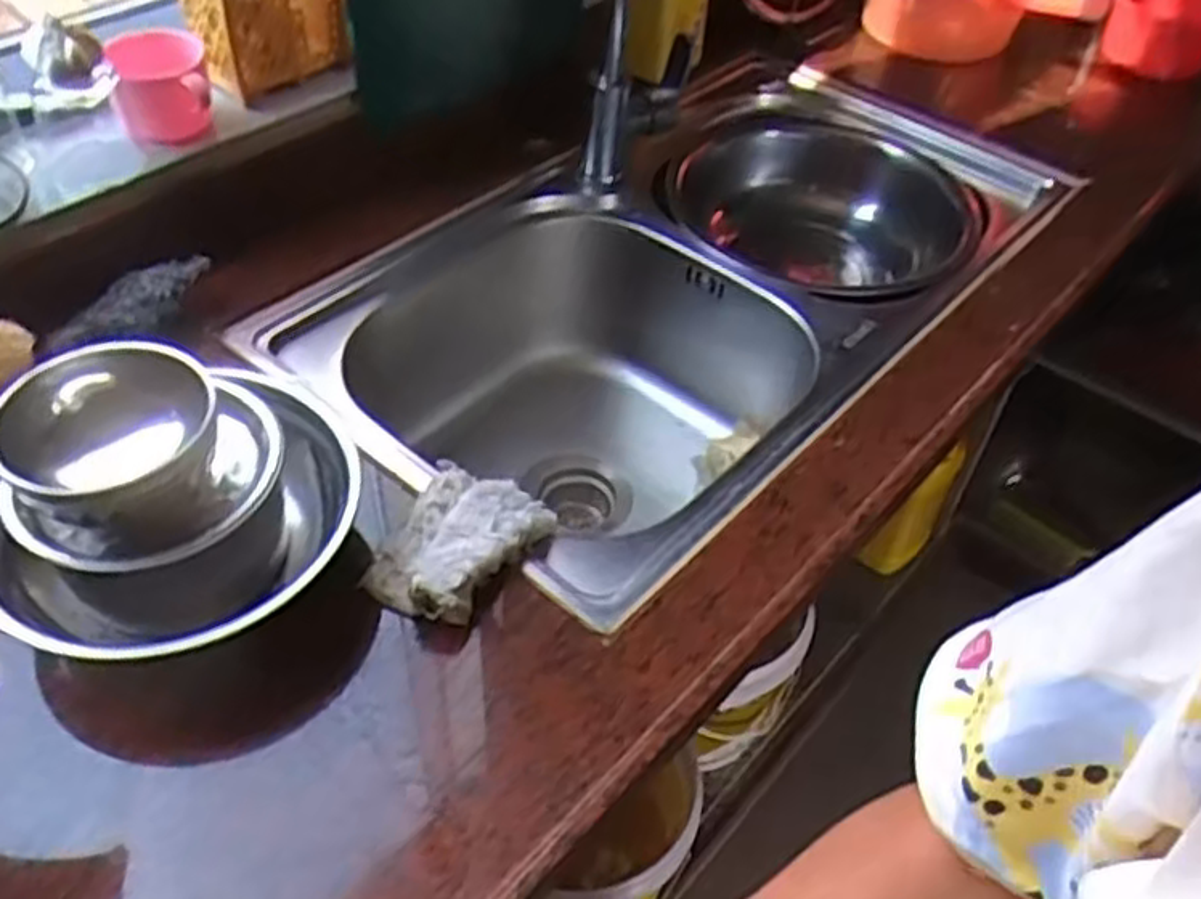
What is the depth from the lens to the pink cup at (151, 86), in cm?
81.5
